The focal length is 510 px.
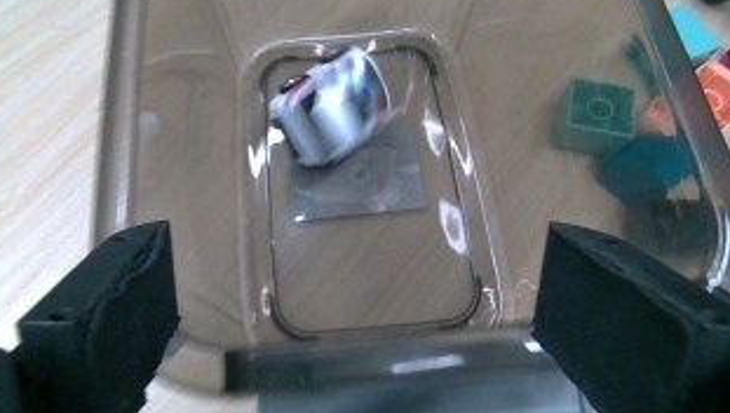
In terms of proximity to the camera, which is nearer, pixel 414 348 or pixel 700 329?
pixel 700 329

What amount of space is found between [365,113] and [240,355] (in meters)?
0.169

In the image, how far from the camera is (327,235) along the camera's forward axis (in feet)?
0.868

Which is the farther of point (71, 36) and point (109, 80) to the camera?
point (71, 36)

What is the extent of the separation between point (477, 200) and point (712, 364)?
0.212 meters

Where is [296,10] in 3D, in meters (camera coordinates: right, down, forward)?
(-0.041, -0.115, 0.301)

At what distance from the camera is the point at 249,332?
242 mm

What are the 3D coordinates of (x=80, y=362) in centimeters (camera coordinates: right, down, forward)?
(-3.7, 2.0, 6.2)

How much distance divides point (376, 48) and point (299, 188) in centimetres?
10.7

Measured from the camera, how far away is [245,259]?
0.843 ft

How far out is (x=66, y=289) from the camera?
0.227 feet

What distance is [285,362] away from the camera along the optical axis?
12.4cm

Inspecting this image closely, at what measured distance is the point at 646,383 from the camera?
74mm

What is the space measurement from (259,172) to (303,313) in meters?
0.083

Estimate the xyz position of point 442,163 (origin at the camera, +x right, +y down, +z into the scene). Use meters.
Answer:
(0.041, -0.023, 0.286)

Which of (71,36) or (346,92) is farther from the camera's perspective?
(71,36)

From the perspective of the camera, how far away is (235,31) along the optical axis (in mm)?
297

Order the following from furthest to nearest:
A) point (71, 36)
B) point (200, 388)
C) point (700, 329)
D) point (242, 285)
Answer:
1. point (71, 36)
2. point (242, 285)
3. point (200, 388)
4. point (700, 329)

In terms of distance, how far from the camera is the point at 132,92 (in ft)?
0.478

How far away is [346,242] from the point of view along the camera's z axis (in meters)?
0.264

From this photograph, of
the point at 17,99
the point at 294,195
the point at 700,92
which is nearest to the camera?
the point at 700,92

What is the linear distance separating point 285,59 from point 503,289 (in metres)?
0.183

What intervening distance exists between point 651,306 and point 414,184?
208 mm
